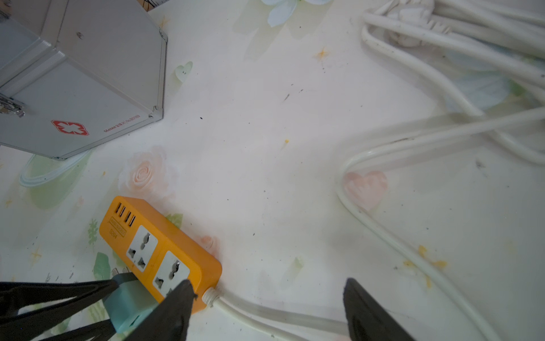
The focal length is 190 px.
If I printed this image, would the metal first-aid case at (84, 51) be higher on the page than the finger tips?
Yes.
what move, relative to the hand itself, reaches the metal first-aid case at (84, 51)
That's 7.8 inches to the left, 4.3 inches up and 6.9 inches forward.
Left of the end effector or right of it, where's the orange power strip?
The answer is left.
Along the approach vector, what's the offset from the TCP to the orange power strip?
About 2.8 inches, forward only.
